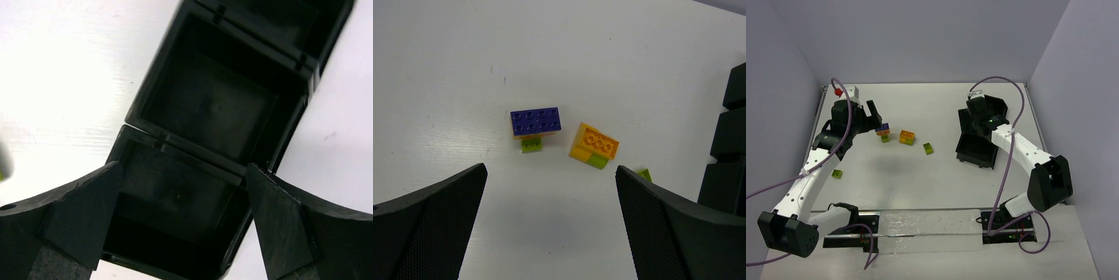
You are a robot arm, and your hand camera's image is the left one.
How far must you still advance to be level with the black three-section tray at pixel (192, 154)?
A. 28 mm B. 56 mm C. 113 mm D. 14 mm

B. 56 mm

